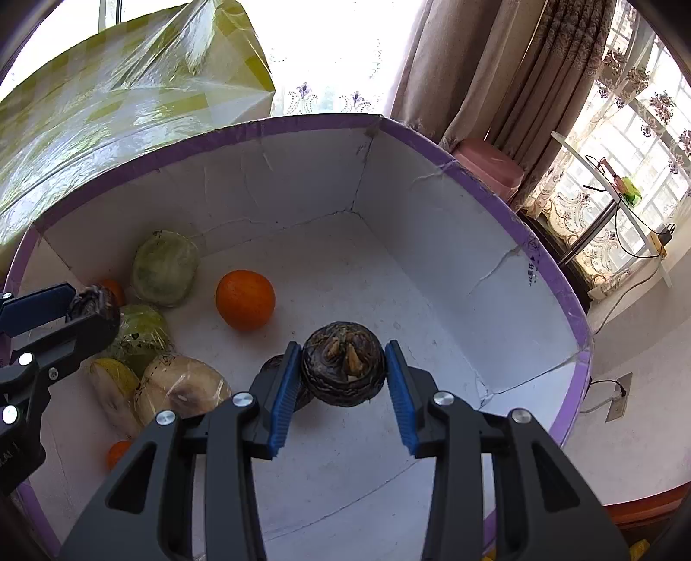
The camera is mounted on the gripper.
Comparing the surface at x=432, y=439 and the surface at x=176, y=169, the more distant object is the surface at x=176, y=169.
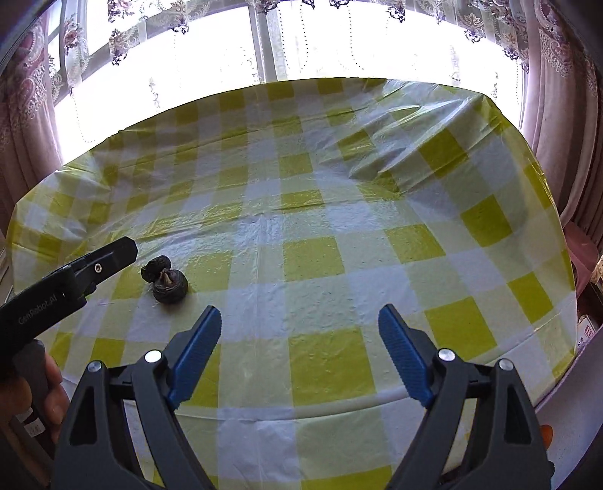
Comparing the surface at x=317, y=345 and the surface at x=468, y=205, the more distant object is the surface at x=468, y=205.
